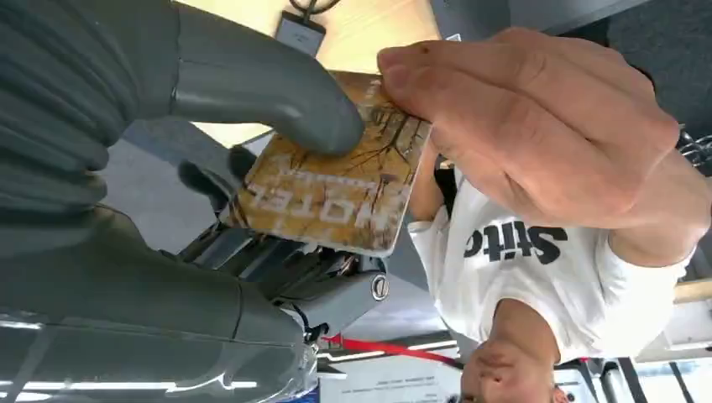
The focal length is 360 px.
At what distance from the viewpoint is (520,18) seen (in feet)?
1.38

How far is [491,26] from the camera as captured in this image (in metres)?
0.43

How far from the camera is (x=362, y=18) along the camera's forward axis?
1.366 ft

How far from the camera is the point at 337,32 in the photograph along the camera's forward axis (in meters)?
0.43
